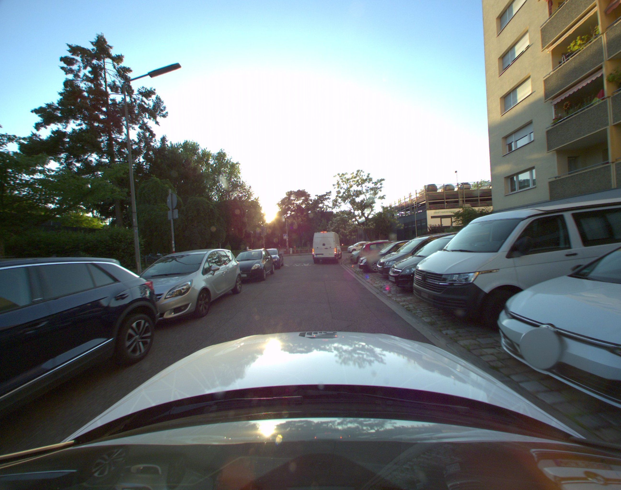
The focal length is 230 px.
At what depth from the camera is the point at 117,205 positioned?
69.0ft

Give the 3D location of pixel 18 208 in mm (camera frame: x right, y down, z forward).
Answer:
(-11850, -1396, 9294)

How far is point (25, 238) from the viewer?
10.1m

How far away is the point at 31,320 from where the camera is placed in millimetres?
2121

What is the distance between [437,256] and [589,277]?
217cm

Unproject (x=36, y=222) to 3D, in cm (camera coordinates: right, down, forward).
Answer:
(-1150, -87, 961)

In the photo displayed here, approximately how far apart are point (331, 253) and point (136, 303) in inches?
601

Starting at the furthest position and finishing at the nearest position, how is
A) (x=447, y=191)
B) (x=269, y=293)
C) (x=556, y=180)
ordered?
(x=447, y=191), (x=556, y=180), (x=269, y=293)

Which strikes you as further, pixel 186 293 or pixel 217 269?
pixel 217 269

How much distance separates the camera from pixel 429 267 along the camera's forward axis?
4.63m

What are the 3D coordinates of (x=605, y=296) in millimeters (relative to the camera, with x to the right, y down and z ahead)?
(2839, 508, 2274)

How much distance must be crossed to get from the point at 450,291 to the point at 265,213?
44.7m

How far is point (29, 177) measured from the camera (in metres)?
7.52

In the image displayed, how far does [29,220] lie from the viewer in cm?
939

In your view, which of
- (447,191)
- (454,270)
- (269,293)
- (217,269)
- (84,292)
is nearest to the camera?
(84,292)

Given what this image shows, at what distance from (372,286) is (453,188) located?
3698cm

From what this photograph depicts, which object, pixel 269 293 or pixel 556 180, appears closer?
pixel 269 293

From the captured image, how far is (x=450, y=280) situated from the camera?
4039mm

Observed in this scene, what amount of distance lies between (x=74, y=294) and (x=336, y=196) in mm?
35741

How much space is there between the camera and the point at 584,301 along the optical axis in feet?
7.57

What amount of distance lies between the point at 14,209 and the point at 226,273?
28.6ft

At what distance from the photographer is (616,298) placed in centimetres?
219

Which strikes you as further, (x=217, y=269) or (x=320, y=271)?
(x=320, y=271)
